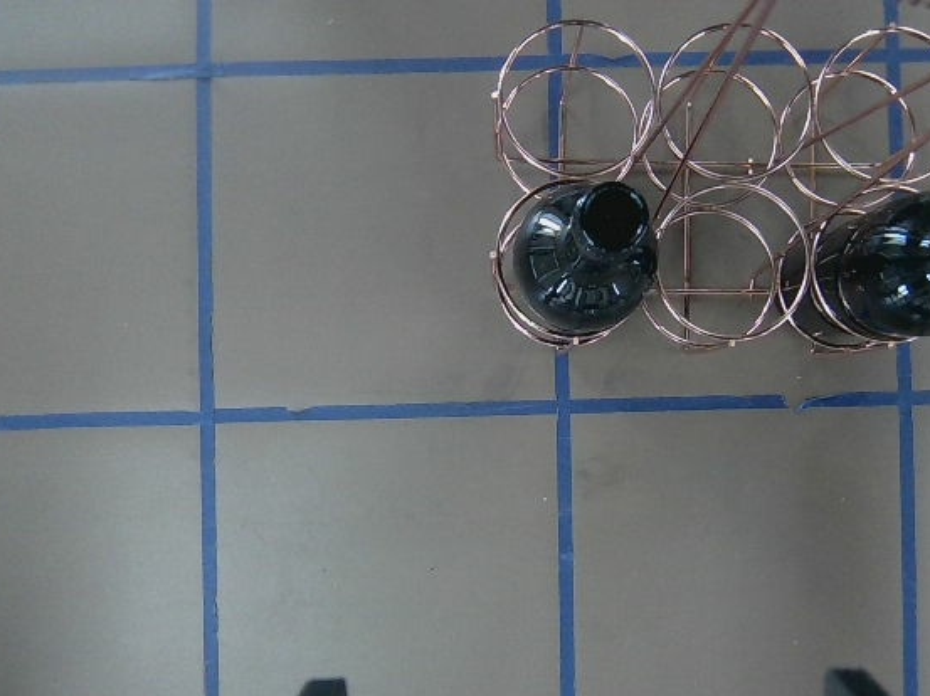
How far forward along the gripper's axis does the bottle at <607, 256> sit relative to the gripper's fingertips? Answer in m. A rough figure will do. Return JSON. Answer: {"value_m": 0.14}
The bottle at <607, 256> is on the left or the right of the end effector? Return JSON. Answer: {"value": "right"}
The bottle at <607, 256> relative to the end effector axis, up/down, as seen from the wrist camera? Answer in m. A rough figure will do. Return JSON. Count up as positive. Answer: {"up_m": 0.10}
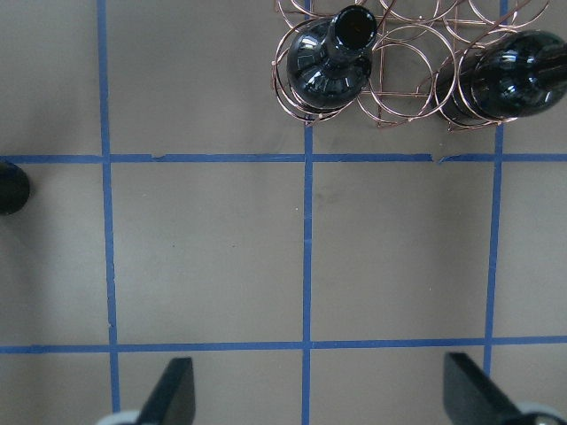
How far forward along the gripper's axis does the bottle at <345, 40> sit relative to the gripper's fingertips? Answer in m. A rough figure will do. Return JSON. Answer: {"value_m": 0.10}
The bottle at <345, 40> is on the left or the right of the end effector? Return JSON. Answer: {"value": "right"}
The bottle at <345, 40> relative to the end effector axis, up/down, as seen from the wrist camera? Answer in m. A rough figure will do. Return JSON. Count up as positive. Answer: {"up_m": 0.15}
